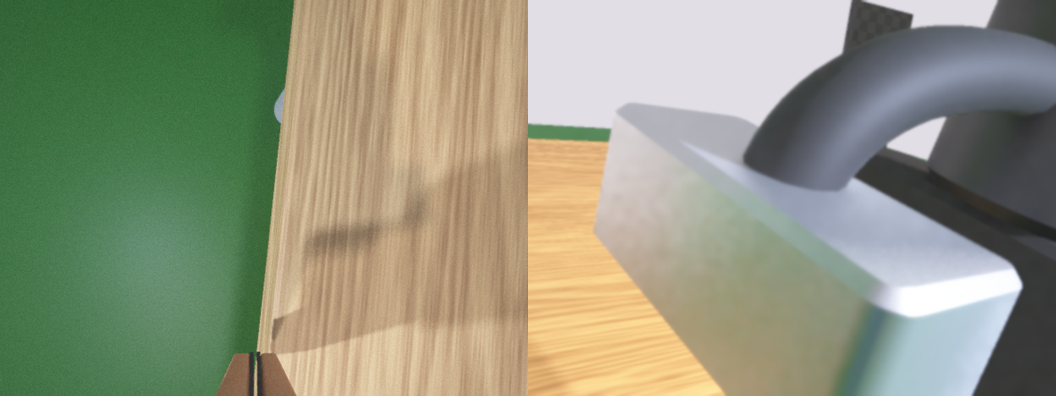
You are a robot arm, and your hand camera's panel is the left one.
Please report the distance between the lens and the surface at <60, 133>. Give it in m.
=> The camera is 0.761m from the surface at <60, 133>.
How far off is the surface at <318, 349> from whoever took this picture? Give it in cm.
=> Estimated at 14.5cm.
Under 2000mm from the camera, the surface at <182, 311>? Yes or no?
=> yes
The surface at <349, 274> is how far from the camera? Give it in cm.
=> 14.9cm or so.
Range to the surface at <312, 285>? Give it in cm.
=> I'd say 14.6cm.
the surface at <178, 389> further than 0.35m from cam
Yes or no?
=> yes
